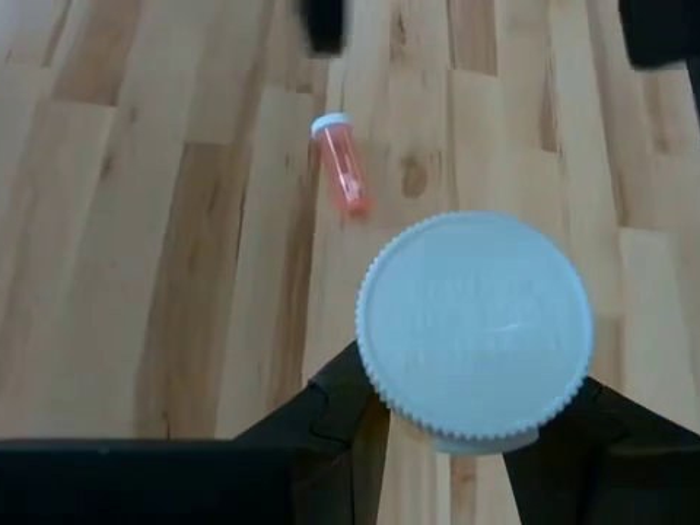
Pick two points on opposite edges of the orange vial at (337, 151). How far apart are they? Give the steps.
Real span ≈ 6.6 cm
Opposite edges: (327, 114), (354, 215)
Span in the image = √((354 - 327)² + (215 - 114)²) = 105 px
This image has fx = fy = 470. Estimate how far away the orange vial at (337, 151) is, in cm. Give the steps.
Distance = focal length × real span / span in the image = 470 × 6.6 / 105 = 29.5 cm
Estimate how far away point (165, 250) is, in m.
0.276
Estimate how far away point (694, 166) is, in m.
0.384
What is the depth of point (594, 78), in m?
0.391
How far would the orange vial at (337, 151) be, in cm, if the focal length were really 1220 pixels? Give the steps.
Distance = focal length × real span / span in the image = 1220 × 6.6 / 105 = 76.7 cm
